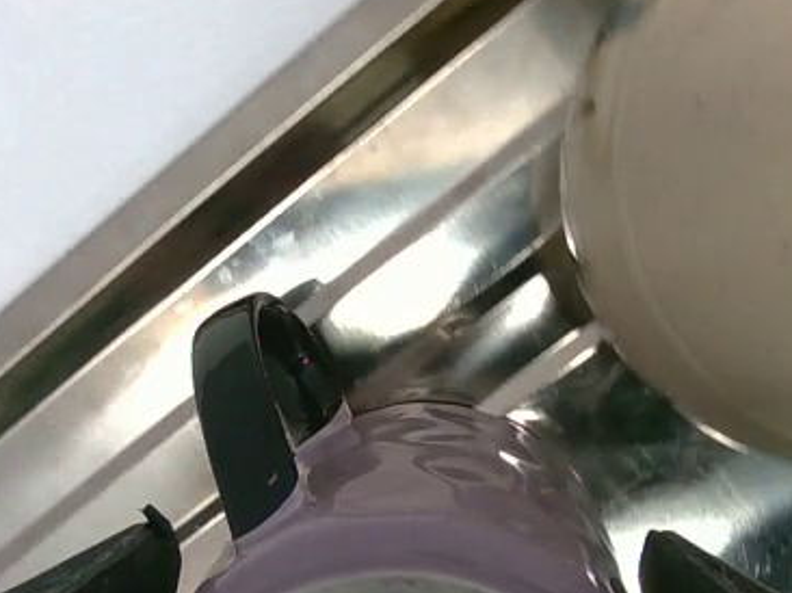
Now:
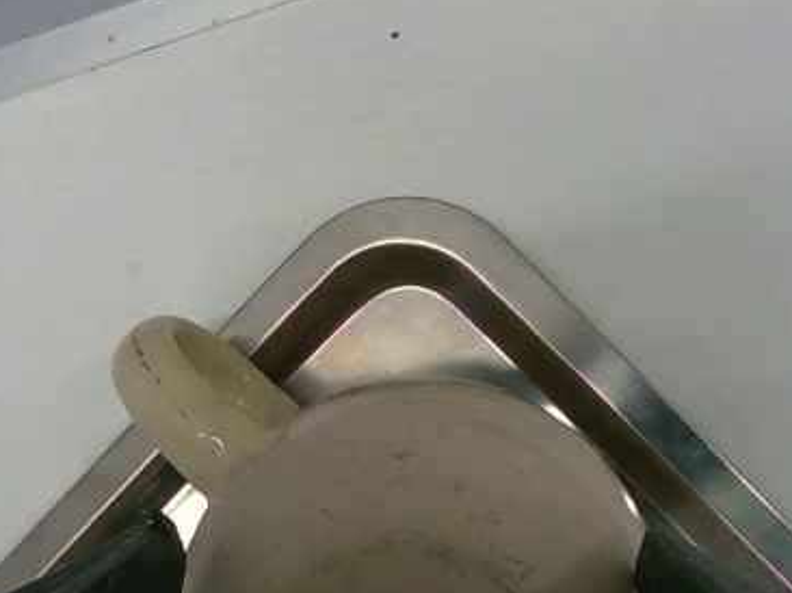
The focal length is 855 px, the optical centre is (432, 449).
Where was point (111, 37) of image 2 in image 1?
out of view
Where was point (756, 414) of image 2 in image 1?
out of view
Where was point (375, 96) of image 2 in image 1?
out of view
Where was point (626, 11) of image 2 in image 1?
out of view
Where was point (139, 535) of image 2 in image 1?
on the gripper
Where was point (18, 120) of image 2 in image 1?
out of view
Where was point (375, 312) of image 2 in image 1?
out of view
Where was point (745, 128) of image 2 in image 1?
out of view
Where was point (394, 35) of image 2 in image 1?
out of view
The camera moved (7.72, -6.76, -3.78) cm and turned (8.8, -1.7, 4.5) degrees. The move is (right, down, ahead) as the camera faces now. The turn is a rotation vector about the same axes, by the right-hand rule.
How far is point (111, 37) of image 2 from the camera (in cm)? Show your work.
In image 1: out of view, so can't triangulate
Estimated depth ≈ 22.9 cm
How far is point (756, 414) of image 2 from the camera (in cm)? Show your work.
In image 1: out of view, so can't triangulate
Estimated depth ≈ 22.0 cm
